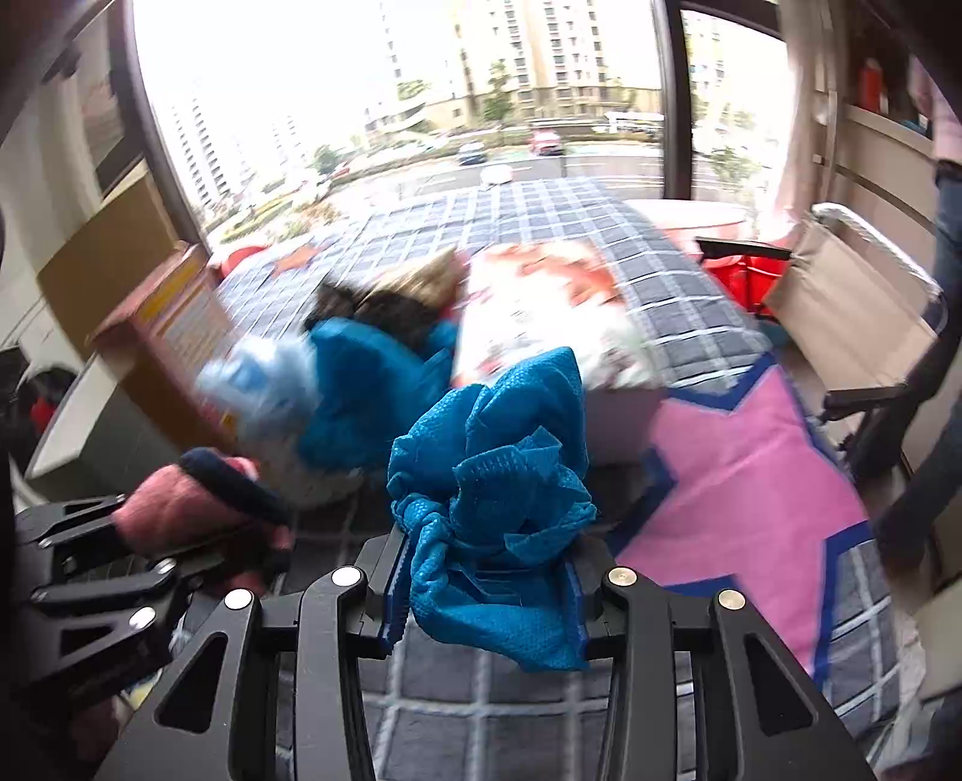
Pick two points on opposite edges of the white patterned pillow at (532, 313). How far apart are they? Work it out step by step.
Physical size ≈ 9.2 cm
Edge pixels: (461, 312), (632, 316)
Apparent size = √((632 − 461)² + (316 − 312)²) = 171 px
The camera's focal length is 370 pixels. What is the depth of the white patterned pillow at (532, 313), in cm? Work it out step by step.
Depth = focal length × physical size / apparent size = 370 × 9.2 / 171 = 19.9 cm
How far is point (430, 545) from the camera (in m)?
0.09
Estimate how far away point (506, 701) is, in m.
0.12
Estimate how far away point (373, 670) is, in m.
0.13
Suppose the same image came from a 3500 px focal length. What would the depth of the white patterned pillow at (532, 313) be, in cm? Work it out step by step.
Depth = focal length × physical size / apparent size = 3500 × 9.2 / 171 = 188.3 cm
